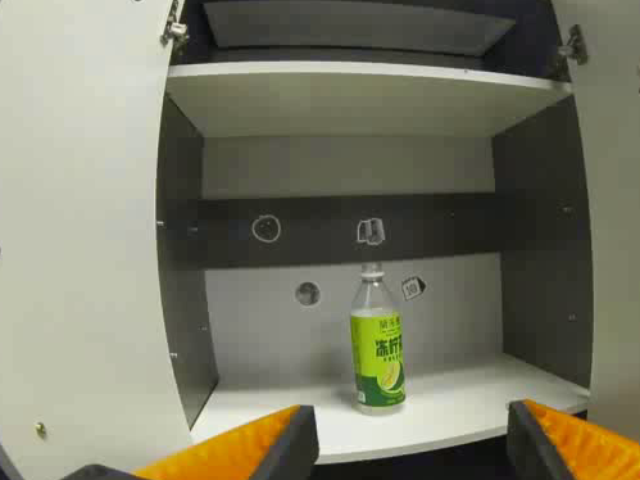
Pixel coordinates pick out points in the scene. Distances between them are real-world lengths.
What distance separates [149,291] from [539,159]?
53.5 centimetres

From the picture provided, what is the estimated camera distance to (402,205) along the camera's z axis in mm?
675

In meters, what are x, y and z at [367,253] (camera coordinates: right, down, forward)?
(0.077, 0.025, 0.671)

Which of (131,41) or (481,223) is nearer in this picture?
(131,41)

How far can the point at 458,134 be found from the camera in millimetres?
661

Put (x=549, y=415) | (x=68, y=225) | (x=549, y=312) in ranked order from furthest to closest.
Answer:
(x=549, y=312) → (x=68, y=225) → (x=549, y=415)

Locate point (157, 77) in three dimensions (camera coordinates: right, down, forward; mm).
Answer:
(-165, -169, 345)

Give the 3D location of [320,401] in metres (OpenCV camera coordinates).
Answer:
(-0.010, 0.264, 0.557)

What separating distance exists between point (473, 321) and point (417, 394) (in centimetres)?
20.8

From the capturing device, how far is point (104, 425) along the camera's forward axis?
0.22 m

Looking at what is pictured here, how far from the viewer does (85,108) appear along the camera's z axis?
225 millimetres

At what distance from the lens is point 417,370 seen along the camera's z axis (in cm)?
65.5

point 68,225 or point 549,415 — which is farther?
point 68,225

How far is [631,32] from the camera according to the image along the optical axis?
0.895ft

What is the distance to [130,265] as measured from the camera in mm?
309

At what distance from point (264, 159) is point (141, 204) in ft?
1.16

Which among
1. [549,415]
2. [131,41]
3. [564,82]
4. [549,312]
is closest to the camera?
[549,415]

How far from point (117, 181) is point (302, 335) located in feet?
1.50

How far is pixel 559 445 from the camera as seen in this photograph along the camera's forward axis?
0.317 ft

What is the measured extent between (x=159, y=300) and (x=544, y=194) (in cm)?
51.3

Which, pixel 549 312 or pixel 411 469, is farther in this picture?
pixel 411 469

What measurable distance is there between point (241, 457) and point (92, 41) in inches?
10.78

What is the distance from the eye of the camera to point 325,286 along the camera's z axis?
2.190 feet
